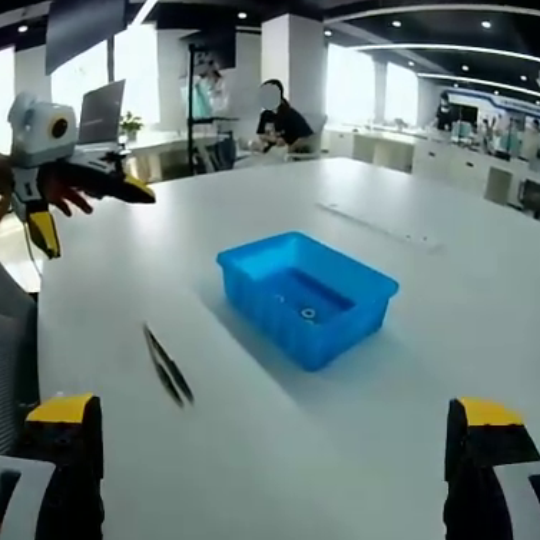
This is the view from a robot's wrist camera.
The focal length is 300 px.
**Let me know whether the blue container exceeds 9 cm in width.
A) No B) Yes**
B

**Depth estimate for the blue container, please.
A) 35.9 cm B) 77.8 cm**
A

